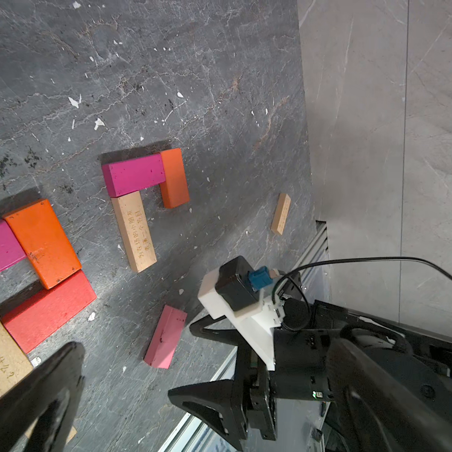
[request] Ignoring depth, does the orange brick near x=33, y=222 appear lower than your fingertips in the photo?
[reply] No.
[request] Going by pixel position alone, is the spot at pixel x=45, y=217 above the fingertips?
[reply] Yes.
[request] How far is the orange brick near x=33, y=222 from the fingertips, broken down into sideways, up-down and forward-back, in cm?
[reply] 12.4 centimetres to the left, 0.3 centimetres up and 9.8 centimetres forward to get there.
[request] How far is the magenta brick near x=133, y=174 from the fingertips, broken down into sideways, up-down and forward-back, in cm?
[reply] 6.9 centimetres to the left, 1.2 centimetres up and 16.9 centimetres forward to get there.
